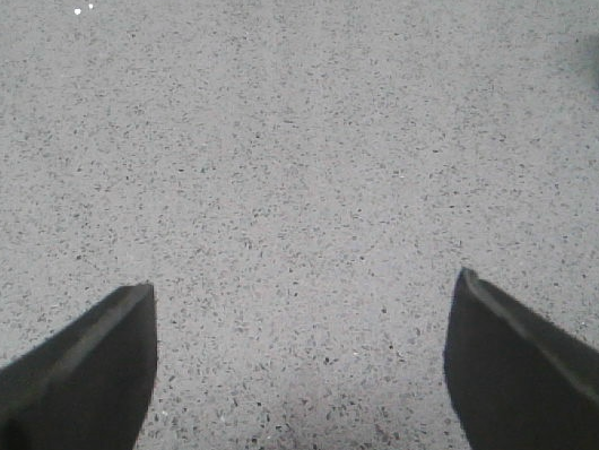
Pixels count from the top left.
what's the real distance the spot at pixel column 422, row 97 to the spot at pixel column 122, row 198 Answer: 8.4 inches.
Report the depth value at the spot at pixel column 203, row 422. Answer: 10.7 inches.
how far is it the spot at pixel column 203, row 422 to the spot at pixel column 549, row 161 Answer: 10.1 inches.
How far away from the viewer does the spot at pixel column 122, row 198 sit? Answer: 13.5 inches.
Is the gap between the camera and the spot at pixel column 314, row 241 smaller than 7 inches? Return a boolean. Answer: False
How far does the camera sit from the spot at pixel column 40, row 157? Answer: 14.3 inches.
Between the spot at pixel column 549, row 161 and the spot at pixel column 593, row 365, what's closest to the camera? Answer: The spot at pixel column 593, row 365.
